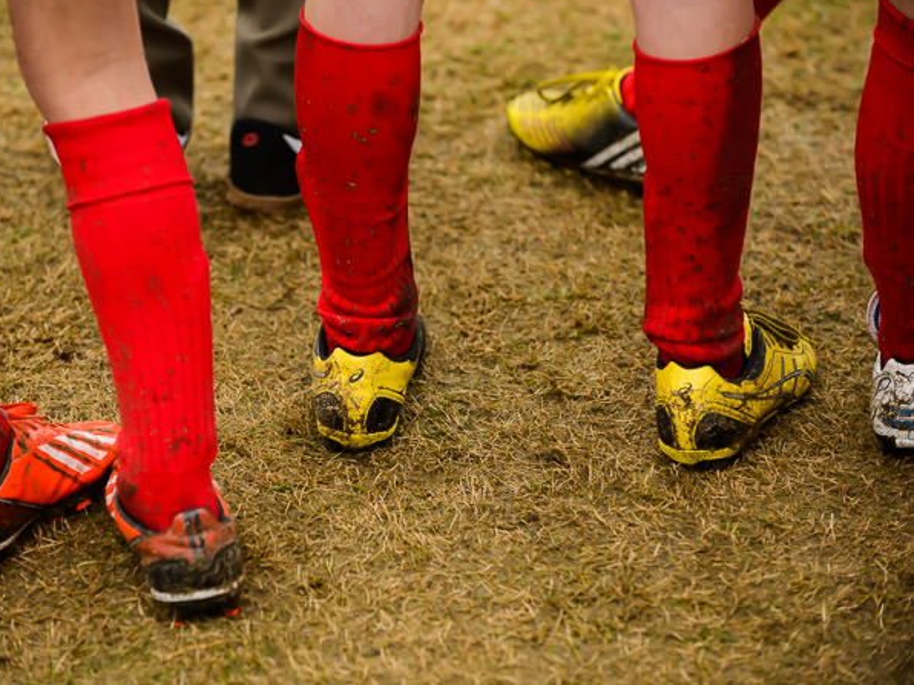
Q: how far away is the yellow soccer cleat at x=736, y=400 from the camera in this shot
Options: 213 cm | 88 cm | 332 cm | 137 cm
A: 137 cm
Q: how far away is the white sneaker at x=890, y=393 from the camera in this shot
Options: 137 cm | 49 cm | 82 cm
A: 137 cm
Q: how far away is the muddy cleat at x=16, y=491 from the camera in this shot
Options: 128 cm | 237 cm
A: 128 cm
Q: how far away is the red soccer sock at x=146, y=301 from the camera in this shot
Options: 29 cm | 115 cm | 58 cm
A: 115 cm
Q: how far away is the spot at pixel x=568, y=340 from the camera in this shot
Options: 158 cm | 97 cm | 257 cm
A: 158 cm
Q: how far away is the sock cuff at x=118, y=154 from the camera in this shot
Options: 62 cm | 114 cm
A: 114 cm
